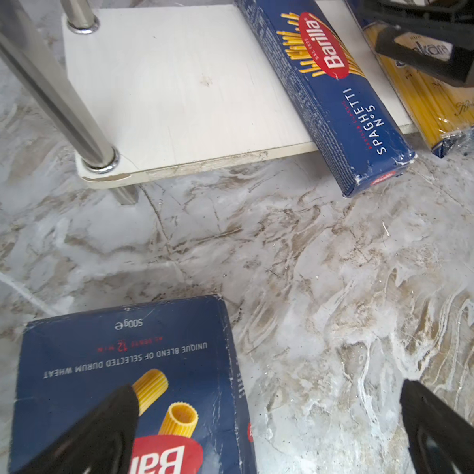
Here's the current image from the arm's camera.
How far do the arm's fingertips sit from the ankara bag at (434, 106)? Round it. The Euclidean distance from the gripper fingertips to the ankara bag at (434, 106) is 0.32 m.
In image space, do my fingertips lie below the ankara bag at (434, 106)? Yes.
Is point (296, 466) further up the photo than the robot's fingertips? No.
